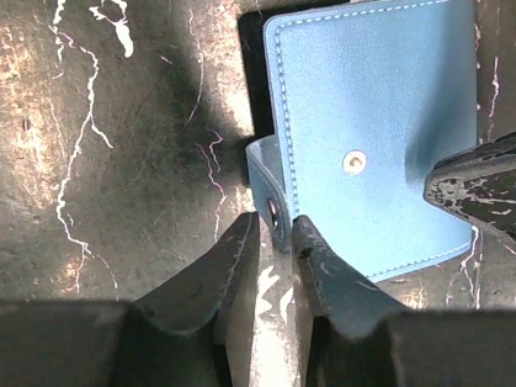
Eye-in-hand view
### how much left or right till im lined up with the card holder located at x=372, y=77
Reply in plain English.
That's 3.2 centimetres to the right.

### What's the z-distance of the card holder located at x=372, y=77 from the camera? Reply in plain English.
Around 15.5 centimetres.

